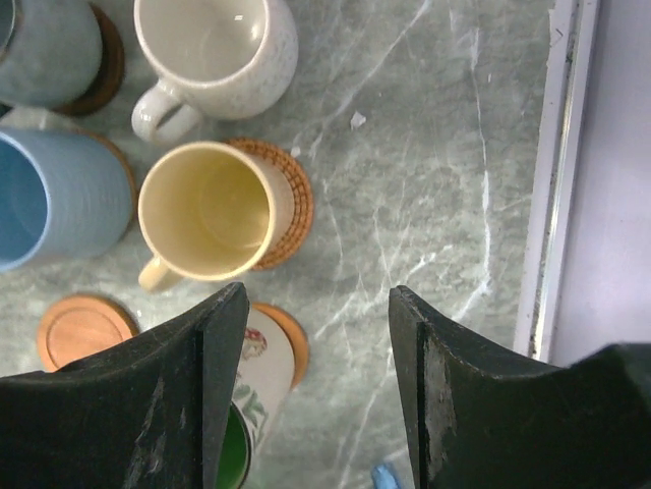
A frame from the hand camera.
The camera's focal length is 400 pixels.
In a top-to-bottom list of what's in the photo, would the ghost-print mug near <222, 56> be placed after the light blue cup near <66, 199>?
no
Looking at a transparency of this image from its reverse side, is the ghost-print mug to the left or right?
right
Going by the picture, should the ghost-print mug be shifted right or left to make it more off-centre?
left
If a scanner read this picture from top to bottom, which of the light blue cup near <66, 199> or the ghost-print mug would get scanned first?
the ghost-print mug
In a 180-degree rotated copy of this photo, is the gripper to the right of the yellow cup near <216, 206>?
no
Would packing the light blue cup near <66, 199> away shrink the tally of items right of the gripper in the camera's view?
no
